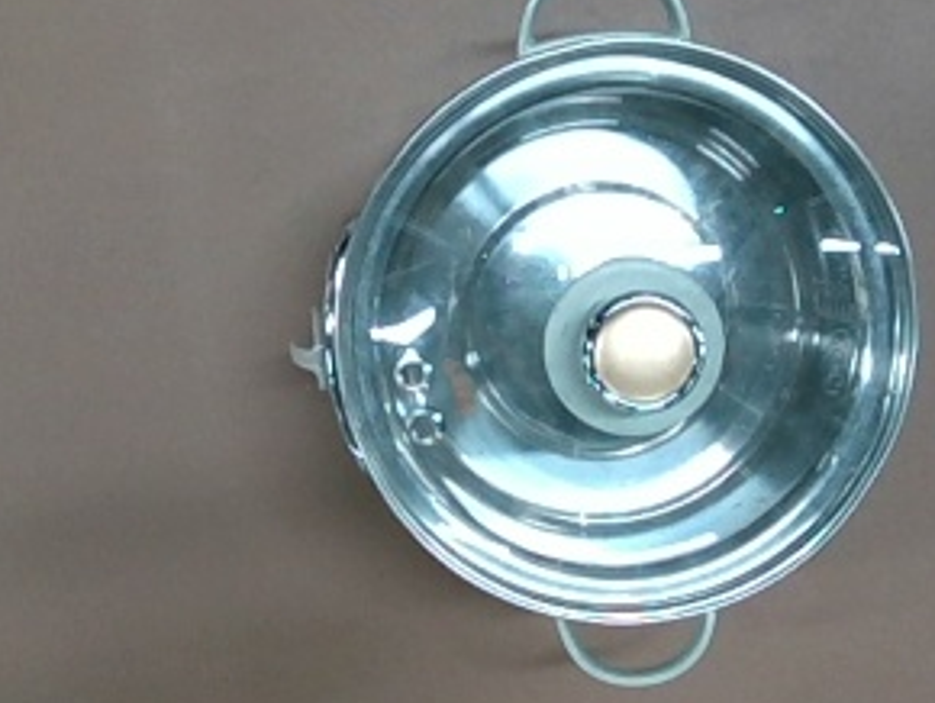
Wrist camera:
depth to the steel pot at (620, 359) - 18.4 in
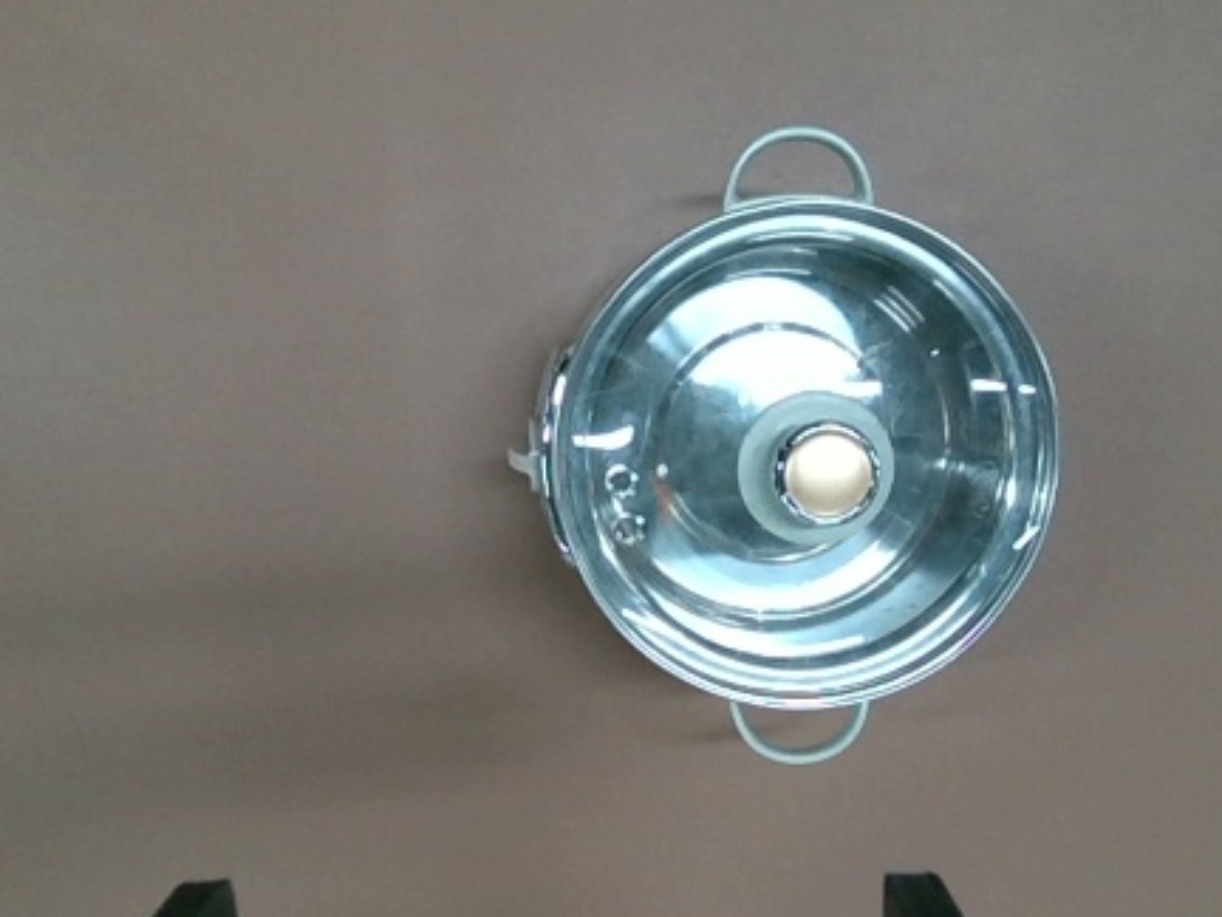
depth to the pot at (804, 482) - 18.6 in
